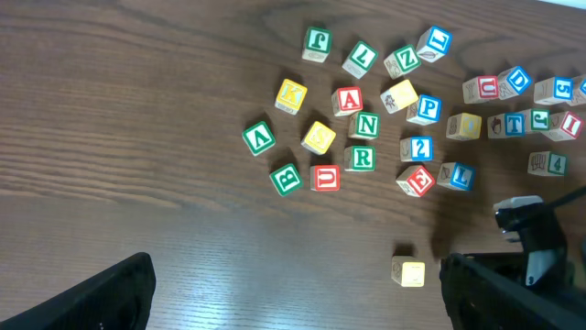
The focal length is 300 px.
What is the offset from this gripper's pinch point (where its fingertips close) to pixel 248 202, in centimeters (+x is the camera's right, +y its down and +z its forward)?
(-5.8, 1.2, 28.1)

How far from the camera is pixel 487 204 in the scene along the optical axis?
0.422 meters

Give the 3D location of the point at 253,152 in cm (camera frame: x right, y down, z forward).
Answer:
(-5.0, -1.5, 35.2)

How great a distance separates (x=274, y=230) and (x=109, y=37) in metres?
0.314

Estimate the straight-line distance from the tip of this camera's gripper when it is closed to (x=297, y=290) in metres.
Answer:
0.311

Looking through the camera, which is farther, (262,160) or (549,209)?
(262,160)

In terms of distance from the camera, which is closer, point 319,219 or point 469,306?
point 469,306

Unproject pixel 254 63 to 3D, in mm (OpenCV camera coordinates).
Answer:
(-53, -131, 384)

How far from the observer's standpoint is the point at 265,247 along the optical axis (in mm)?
376

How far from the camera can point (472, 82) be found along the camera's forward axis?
1.326ft

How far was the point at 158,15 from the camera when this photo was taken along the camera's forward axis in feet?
1.216

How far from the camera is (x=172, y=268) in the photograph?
0.360 metres

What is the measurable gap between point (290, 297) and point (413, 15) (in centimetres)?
42.0

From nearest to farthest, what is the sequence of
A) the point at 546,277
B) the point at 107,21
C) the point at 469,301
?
1. the point at 469,301
2. the point at 546,277
3. the point at 107,21

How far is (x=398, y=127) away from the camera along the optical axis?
0.408 meters

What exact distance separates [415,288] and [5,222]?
0.509 metres

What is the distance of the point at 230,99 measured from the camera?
1.241ft

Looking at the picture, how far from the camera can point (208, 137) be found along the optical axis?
14.67 inches

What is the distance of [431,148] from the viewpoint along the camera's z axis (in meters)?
0.381

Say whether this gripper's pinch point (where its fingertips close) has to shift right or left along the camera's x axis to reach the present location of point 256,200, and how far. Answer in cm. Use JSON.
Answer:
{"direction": "left", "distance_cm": 4.8}

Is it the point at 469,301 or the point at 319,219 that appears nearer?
the point at 469,301

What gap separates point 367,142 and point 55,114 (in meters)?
0.387

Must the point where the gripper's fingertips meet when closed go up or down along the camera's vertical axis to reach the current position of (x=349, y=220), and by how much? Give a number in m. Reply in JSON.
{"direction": "down", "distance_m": 0.039}

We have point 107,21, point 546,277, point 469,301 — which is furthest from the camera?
point 107,21

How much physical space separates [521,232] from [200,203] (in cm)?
34.2

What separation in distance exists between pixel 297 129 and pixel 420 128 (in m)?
0.174

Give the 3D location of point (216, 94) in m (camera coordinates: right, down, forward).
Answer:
(-0.100, -0.089, 0.376)
